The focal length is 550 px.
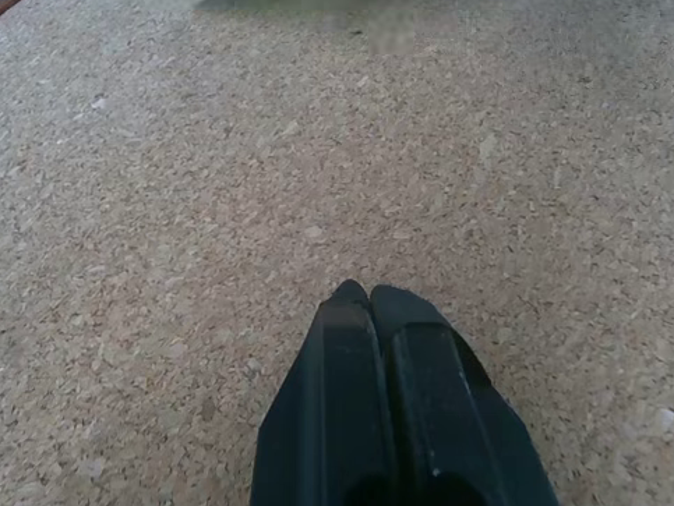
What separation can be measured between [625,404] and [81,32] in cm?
19.4

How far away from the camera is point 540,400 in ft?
0.31

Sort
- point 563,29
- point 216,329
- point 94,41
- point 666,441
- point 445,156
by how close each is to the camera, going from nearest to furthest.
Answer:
point 666,441 < point 216,329 < point 445,156 < point 563,29 < point 94,41

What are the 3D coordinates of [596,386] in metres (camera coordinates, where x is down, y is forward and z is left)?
(0.023, 0.094, -0.044)

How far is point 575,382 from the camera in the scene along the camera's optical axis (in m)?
0.10

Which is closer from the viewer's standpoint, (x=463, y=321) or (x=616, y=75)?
(x=463, y=321)

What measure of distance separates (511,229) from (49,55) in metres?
0.16

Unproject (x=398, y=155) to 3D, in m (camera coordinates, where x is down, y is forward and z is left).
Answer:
(-0.023, 0.132, -0.015)

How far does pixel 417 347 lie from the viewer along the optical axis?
0.251 feet

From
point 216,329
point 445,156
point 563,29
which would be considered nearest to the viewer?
point 216,329

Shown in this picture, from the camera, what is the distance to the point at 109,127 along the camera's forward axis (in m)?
0.15

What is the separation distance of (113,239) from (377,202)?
0.202 ft

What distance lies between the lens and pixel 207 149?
5.55 inches

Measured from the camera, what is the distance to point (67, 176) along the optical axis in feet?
0.46

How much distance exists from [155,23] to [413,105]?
9.9cm

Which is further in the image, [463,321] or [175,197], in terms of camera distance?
[175,197]

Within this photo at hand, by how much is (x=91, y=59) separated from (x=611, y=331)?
0.17 metres

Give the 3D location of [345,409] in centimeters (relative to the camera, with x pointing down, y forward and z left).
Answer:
(1.8, 6.4, -0.1)

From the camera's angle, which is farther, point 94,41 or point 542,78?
point 94,41

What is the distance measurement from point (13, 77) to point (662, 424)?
0.650ft

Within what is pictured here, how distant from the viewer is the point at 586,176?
0.12 metres

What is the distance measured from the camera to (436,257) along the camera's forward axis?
113mm

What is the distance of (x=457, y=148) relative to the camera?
0.13 m
